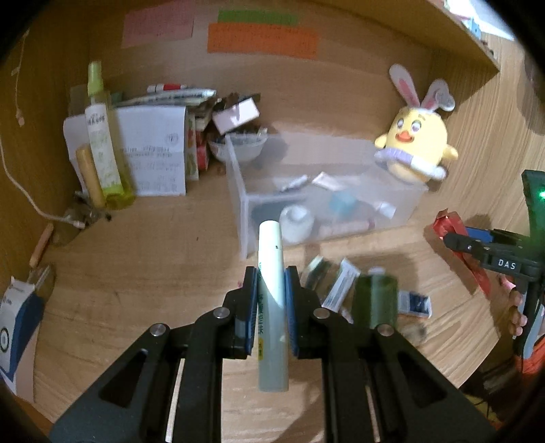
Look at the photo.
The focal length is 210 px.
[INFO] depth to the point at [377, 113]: 405 millimetres.
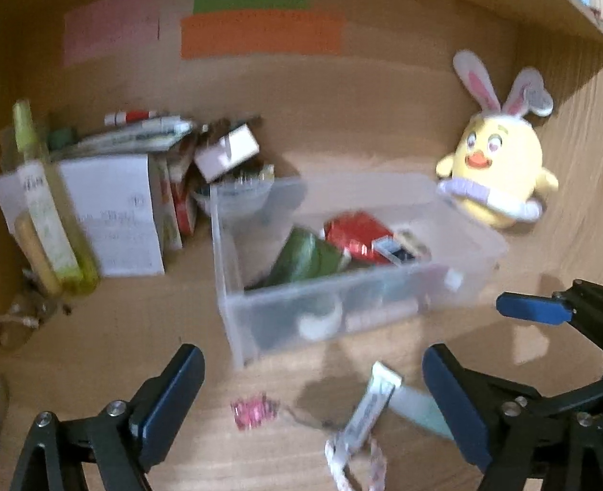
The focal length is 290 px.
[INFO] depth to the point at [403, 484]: 134 millimetres.
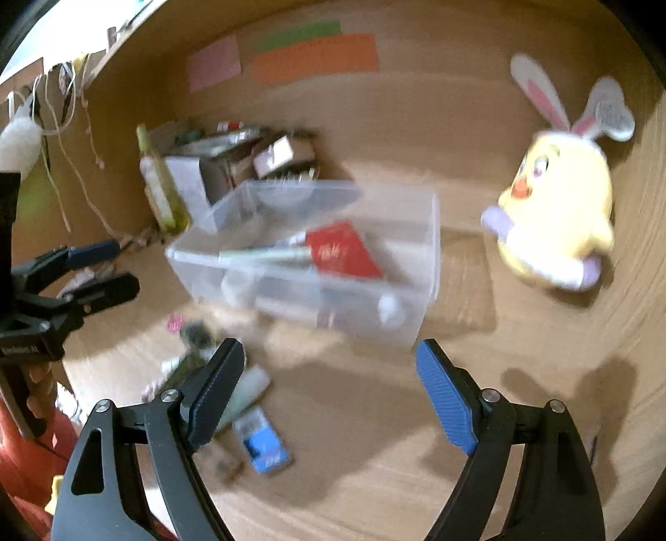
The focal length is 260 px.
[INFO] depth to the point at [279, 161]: 353 millimetres.
